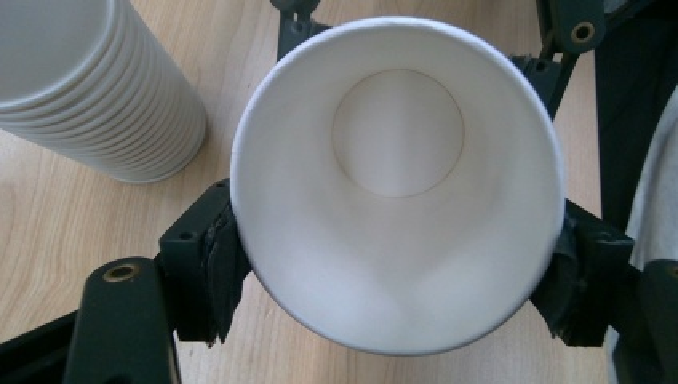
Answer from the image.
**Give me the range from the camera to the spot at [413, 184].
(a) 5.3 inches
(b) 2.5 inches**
a

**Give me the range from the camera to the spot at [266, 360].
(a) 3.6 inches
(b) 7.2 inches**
b

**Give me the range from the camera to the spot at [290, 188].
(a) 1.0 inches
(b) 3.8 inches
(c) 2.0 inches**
b

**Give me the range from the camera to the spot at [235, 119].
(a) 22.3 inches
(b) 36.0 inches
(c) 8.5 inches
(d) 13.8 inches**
c

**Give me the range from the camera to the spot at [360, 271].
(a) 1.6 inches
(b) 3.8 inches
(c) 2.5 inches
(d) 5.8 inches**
b

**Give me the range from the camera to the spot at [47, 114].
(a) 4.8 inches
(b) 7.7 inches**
a

